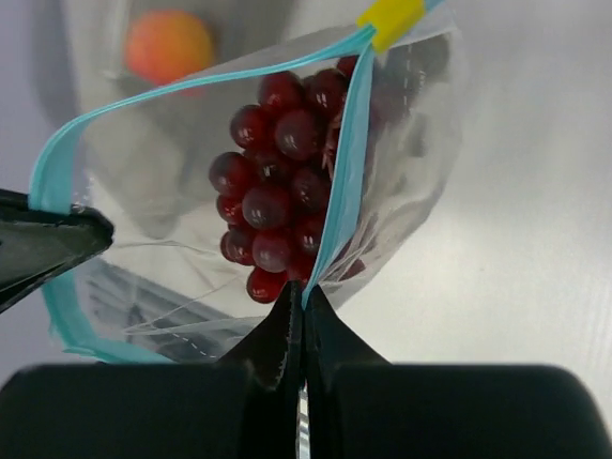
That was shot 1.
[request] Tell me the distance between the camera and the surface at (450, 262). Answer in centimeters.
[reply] ~31.5 centimeters
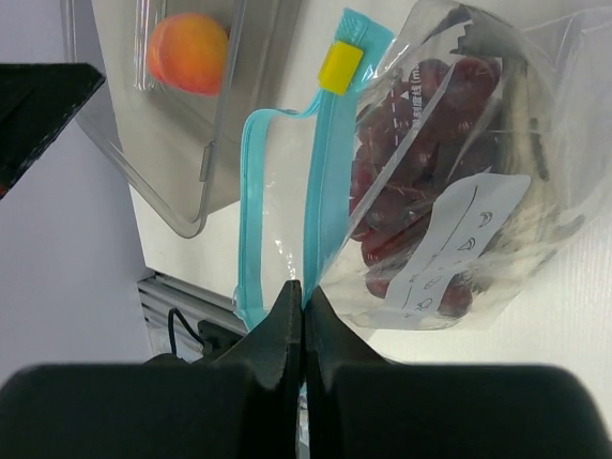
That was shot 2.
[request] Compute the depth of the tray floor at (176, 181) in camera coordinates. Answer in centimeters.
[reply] ~47.0 centimeters
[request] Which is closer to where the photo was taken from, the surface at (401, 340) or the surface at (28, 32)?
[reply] the surface at (401, 340)
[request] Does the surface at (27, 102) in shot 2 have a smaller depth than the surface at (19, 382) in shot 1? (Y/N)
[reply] N
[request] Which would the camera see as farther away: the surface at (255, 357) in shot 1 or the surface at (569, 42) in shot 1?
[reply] the surface at (569, 42) in shot 1
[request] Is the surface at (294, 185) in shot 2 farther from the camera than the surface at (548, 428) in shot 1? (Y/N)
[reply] Y
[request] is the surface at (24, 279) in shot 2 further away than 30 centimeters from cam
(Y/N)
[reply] Y
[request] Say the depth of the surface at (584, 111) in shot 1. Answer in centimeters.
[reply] ~24.5 centimeters
